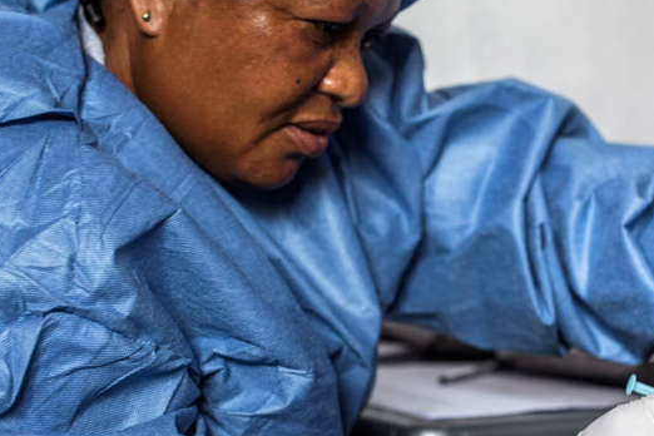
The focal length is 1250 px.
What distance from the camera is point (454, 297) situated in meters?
1.24

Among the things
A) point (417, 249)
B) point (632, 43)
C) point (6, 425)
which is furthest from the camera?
point (632, 43)

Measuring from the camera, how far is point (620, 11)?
5.72 ft

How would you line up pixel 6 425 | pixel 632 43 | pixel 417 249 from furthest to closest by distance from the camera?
pixel 632 43 → pixel 417 249 → pixel 6 425

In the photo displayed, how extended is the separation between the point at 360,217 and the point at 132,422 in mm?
437

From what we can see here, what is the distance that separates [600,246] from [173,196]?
0.41 m

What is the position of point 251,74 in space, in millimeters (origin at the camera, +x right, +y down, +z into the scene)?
(-58, -111, 976)

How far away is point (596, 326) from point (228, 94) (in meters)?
0.43

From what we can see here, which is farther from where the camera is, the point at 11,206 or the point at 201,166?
the point at 201,166

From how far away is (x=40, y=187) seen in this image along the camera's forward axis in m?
0.83

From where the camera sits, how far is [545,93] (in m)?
1.24

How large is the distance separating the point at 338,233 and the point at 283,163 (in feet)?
0.39

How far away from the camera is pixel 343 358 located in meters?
1.09

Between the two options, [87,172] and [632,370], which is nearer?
[87,172]

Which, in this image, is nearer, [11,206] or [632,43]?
[11,206]

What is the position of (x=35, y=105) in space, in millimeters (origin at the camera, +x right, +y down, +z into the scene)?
(-199, -77, 877)

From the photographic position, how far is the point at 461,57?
1.63m

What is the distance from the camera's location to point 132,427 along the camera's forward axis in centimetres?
79

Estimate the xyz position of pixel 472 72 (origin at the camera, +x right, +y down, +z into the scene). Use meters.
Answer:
(0.19, -0.19, 1.64)

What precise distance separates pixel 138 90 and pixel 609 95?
2.98 feet

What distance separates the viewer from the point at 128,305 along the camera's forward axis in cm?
80

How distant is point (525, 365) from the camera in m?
1.36

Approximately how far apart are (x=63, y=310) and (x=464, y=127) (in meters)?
0.55
